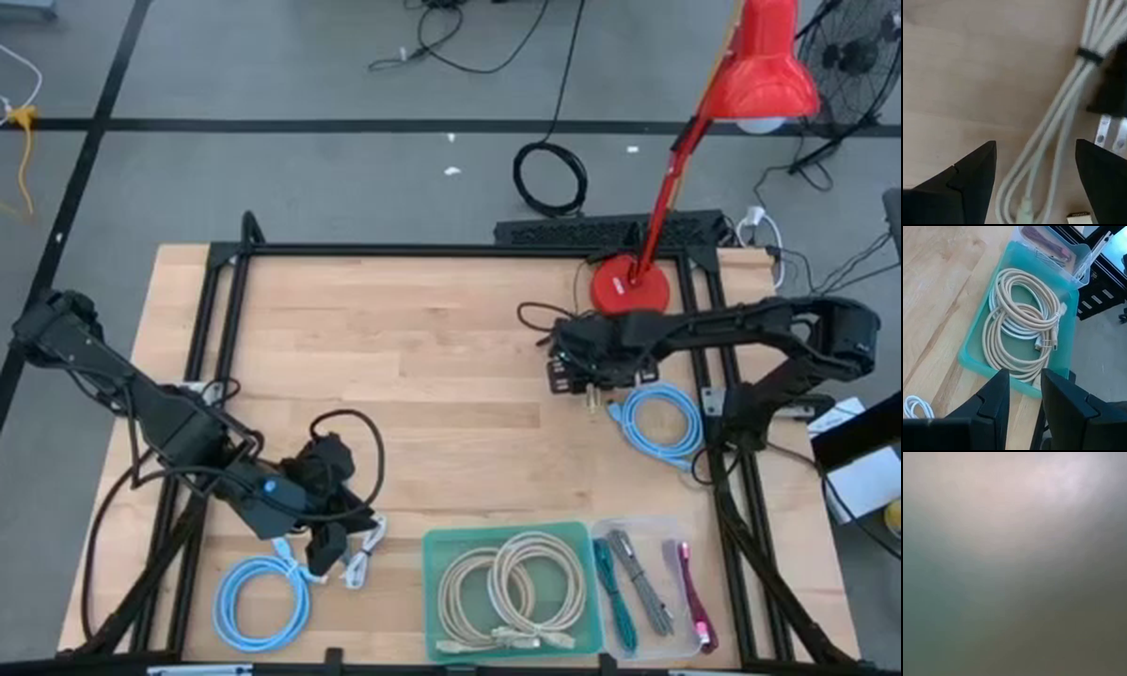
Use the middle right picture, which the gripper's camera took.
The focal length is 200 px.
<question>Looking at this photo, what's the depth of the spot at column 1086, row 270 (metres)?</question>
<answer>0.52 m</answer>
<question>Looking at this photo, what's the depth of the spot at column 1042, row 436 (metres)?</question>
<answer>0.36 m</answer>
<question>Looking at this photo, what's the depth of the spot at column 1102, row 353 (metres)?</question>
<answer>1.98 m</answer>
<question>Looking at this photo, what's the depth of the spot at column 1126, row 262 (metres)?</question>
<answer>2.08 m</answer>
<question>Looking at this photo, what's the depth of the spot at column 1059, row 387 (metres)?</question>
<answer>0.08 m</answer>
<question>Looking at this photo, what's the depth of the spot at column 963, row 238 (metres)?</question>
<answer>0.41 m</answer>
